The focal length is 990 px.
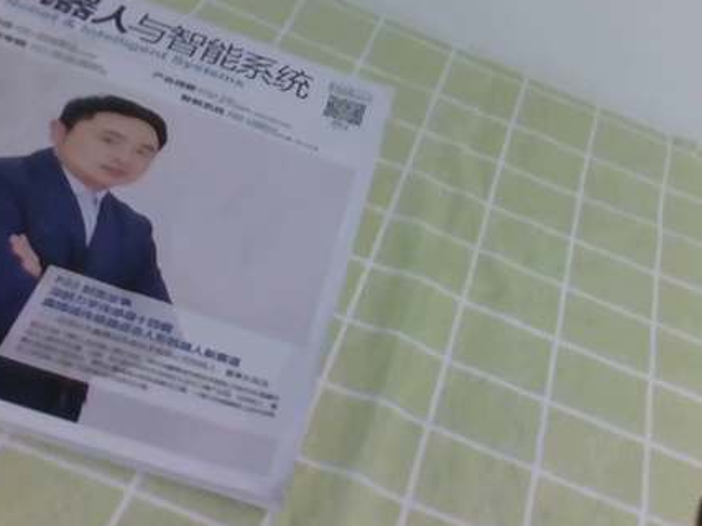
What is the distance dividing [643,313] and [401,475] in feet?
0.584

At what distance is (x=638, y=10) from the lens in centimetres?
57.4

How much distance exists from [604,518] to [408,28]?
1.095 feet

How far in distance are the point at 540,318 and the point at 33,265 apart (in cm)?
22.8

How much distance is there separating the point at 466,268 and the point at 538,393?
7.5 centimetres

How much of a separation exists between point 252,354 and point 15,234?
0.107m

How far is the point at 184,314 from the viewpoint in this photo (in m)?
0.407

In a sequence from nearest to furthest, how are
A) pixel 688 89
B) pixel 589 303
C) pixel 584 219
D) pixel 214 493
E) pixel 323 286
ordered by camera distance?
pixel 214 493 < pixel 323 286 < pixel 589 303 < pixel 584 219 < pixel 688 89

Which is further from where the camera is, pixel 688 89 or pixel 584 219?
pixel 688 89

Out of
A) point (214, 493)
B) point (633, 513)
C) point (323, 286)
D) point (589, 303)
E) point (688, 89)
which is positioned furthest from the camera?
point (688, 89)

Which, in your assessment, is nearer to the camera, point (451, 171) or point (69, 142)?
point (69, 142)

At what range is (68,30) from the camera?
1.685ft

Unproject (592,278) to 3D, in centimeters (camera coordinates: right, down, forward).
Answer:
(12.2, 0.8, 50.3)

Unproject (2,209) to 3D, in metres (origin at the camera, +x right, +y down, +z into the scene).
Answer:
(-0.143, -0.022, 0.416)

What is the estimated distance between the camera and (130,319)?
39.6 centimetres

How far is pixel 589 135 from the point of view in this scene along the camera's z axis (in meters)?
0.592

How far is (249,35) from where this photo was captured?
22.06 inches

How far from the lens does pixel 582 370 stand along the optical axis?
0.456 meters

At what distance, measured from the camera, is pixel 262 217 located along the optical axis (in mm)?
460

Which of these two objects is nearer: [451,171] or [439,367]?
[439,367]

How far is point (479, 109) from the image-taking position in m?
0.579

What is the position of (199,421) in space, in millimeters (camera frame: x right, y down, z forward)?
(-57, 60, 374)

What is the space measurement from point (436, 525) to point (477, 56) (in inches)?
13.16
